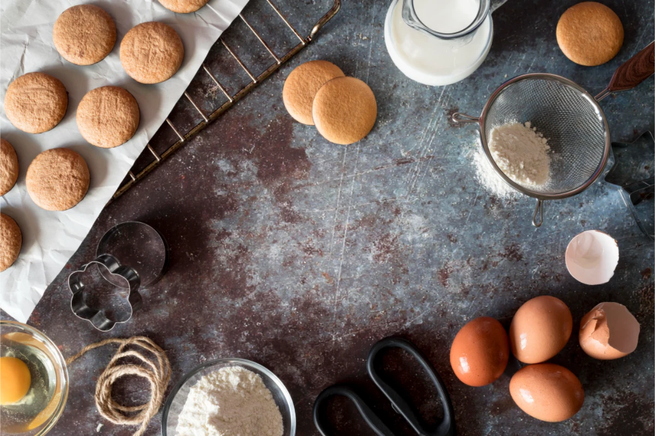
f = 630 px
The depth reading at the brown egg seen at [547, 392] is 47 centimeters.
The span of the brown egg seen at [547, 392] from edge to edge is 4 centimeters.
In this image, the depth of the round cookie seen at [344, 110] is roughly 49 centimeters.
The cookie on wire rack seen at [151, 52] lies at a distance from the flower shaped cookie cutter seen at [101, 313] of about 21 centimeters.
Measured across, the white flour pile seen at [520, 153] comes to 6 centimeters.
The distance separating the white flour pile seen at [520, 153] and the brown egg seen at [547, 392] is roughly 18 centimeters.
